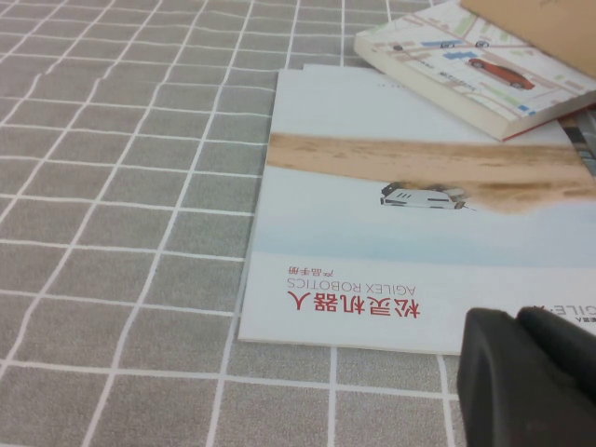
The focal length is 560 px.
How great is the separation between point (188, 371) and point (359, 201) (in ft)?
0.47

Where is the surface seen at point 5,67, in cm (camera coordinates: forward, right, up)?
(48.6, -25.1, 13.8)

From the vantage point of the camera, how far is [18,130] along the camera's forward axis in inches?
16.10

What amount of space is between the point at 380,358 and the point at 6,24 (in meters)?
0.51

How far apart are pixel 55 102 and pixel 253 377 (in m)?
0.30

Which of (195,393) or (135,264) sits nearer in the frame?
(195,393)

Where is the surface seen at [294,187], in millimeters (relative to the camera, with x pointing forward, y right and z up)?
(344, -3, 25)

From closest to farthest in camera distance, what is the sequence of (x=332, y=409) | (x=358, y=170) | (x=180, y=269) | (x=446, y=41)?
1. (x=332, y=409)
2. (x=180, y=269)
3. (x=358, y=170)
4. (x=446, y=41)

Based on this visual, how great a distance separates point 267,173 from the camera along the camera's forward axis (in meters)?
0.35

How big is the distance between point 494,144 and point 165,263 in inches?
8.83

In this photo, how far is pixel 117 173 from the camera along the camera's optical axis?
0.37 metres

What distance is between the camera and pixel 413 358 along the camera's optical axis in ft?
0.82

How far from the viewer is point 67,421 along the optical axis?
0.23 meters

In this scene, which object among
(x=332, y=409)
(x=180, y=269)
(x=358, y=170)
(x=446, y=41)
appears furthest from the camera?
(x=446, y=41)

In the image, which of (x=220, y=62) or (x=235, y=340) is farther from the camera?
(x=220, y=62)

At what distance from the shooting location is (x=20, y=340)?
0.878ft

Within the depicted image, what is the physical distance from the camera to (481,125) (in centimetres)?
38.7

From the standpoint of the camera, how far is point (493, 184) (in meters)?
0.34

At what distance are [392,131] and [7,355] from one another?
0.876 feet

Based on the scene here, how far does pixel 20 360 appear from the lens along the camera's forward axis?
25.9cm

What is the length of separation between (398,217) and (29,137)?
26.6cm

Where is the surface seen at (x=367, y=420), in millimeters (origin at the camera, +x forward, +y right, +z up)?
(228, 27, -77)

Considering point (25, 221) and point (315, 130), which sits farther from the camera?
point (315, 130)
